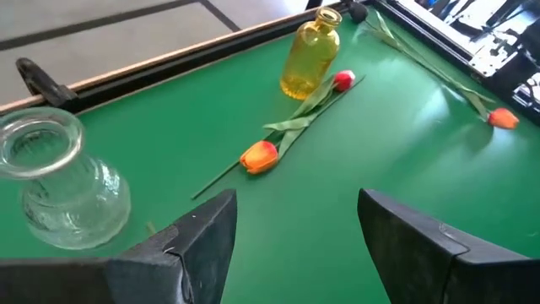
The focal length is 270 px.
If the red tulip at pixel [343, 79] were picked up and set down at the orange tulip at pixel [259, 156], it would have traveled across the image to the left.
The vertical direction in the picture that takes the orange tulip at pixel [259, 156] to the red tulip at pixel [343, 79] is up.
